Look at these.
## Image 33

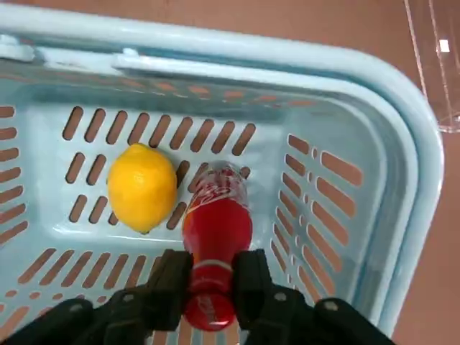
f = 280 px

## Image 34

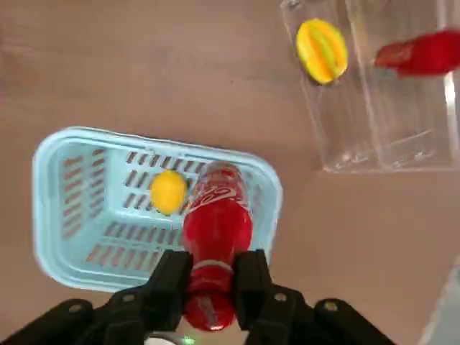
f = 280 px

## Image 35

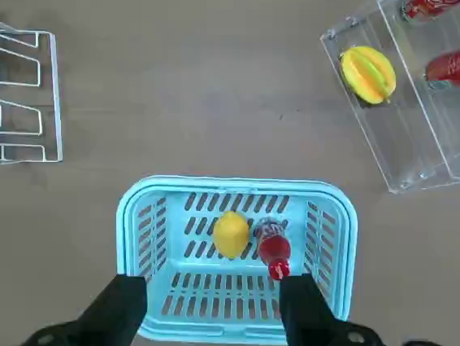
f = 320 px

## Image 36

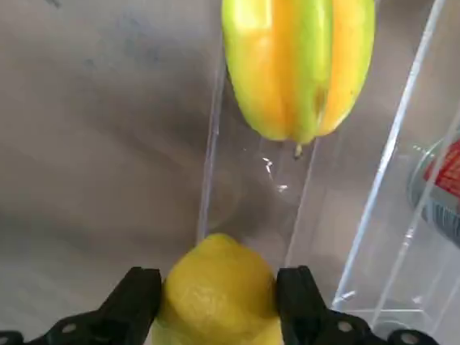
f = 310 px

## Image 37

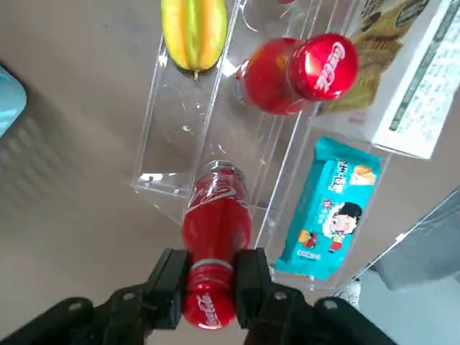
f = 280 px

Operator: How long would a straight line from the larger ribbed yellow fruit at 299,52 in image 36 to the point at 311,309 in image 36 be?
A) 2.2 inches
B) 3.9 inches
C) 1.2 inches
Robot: B) 3.9 inches
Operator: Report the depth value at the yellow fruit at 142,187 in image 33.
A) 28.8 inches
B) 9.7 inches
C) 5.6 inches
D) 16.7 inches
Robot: B) 9.7 inches
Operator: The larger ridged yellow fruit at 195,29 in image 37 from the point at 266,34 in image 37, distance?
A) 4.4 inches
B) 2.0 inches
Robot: A) 4.4 inches
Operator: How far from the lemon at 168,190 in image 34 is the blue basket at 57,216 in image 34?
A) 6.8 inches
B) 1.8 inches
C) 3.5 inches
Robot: A) 6.8 inches
